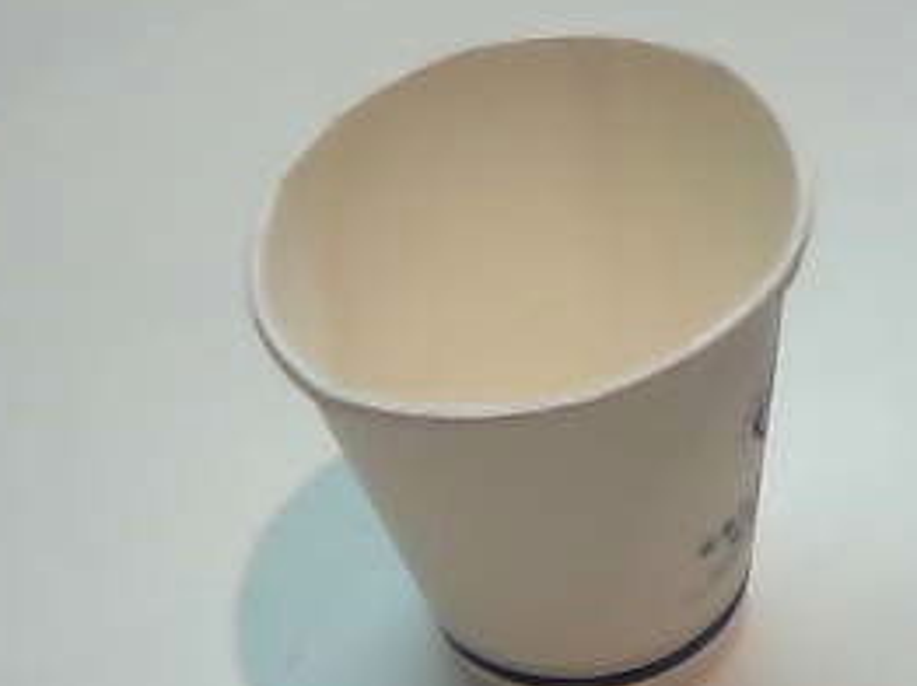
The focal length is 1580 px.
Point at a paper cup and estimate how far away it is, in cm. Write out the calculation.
Position in the image: (530, 257)
Opposite edges: (458, 652), (565, 41)
Size in the image = √((565 - 458)² + (652 - 41)²) = 620 px
Actual size ≈ 9.2 cm
Distance = focal length · actual size / size in the image = 1580 · 9.2 / 620 = 23.4 cm
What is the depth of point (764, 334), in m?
0.193
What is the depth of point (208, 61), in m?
0.389
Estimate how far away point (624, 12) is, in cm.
37.3
